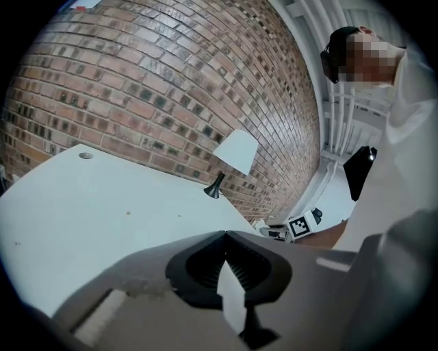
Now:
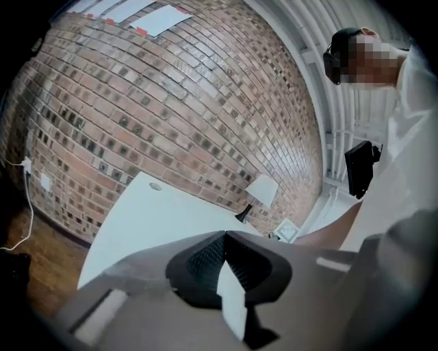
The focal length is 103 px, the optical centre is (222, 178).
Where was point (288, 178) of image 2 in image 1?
[278, 144]
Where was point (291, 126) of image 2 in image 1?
[275, 76]
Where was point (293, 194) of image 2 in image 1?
[287, 164]
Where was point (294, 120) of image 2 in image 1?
[280, 71]
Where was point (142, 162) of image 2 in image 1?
[81, 134]
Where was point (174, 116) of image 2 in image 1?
[107, 73]
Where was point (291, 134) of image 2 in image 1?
[277, 85]
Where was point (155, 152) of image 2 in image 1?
[91, 118]
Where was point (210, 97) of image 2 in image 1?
[149, 42]
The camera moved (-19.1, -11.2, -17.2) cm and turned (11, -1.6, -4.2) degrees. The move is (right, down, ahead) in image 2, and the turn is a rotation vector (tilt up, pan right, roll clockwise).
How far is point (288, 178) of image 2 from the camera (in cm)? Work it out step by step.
Same point in image 1: (278, 144)
Lens distortion: too large to triangulate
Estimated depth ≈ 106.7 cm
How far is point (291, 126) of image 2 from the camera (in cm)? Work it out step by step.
Same point in image 1: (275, 76)
Lens distortion: too large to triangulate
Estimated depth ≈ 81.1 cm
